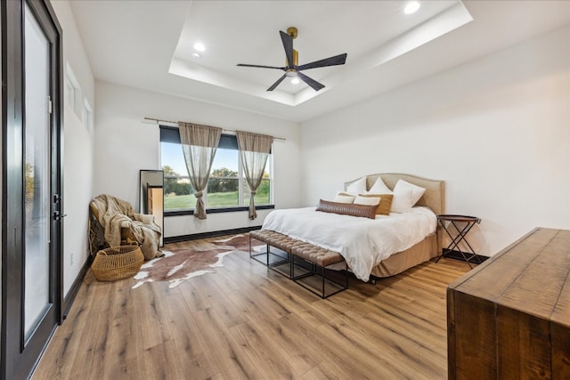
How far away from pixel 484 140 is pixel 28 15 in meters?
4.75

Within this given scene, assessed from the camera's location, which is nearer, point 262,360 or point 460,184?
point 262,360

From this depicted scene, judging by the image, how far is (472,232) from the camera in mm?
3367

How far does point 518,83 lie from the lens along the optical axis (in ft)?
9.82

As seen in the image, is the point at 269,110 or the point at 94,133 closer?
the point at 94,133

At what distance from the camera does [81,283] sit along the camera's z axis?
2.55 m

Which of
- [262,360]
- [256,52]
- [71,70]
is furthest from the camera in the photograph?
[256,52]

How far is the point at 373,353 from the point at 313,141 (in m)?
5.10

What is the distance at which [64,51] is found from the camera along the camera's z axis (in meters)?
2.06

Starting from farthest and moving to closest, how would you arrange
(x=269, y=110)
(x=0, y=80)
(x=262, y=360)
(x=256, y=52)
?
1. (x=269, y=110)
2. (x=256, y=52)
3. (x=262, y=360)
4. (x=0, y=80)

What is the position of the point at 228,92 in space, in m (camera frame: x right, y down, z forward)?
(-1.06, -1.84, 4.36)

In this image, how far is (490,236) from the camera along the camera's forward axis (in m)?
3.20

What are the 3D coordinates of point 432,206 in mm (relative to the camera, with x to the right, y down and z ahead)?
(2349, 270, 3709)

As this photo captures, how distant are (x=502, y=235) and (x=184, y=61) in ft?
17.4

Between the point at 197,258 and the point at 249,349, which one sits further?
the point at 197,258

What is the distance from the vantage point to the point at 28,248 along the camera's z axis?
1397 mm

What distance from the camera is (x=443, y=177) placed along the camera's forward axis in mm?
3654

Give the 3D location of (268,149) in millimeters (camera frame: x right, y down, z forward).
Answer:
(-400, -974, 5656)

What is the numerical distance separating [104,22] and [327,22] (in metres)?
2.53

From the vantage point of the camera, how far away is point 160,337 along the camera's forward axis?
1684 millimetres

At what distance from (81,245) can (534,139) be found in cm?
562

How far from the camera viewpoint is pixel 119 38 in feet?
9.13

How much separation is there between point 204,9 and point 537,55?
13.2ft
